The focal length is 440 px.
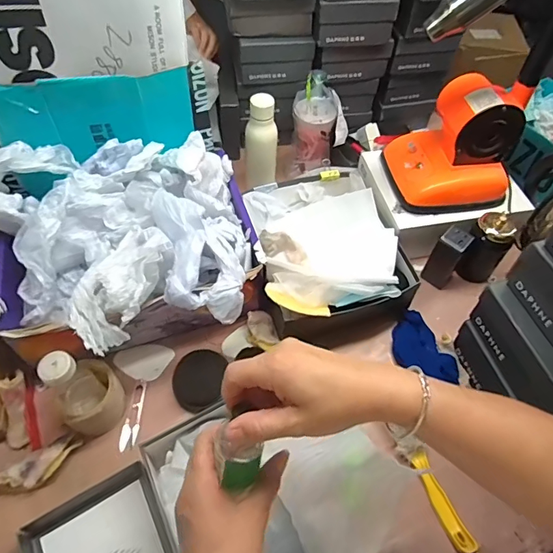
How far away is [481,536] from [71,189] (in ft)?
2.576

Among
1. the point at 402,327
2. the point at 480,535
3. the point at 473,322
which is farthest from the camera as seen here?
the point at 402,327

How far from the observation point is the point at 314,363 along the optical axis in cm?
34.6

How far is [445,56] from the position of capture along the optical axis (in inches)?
37.24

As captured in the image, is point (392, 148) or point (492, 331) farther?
point (392, 148)

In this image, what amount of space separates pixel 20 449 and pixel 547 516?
68.3 cm

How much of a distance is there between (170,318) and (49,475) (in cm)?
26.8

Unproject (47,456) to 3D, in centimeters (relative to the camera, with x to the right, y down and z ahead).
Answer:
(-32.3, 25.2, 67.1)

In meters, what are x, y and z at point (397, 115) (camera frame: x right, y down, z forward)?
(0.346, -0.462, 1.209)

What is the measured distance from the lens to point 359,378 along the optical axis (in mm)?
345

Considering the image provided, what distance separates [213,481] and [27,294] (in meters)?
0.490

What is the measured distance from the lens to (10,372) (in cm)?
70.5

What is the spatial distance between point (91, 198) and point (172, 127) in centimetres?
18.1

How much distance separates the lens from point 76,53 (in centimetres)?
63.1

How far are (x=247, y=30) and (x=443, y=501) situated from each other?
1132 mm

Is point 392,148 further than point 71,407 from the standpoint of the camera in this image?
Yes

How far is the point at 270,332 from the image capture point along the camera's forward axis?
0.789 m

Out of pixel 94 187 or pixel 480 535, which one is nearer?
pixel 480 535

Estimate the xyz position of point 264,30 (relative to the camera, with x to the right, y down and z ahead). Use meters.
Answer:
(-0.033, -0.658, 1.117)

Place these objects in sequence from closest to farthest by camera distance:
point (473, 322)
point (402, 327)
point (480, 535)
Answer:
point (480, 535) < point (473, 322) < point (402, 327)

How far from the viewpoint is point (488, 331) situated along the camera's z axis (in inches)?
27.02

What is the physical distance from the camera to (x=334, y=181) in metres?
0.932

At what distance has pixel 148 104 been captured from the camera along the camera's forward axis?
70.6 centimetres
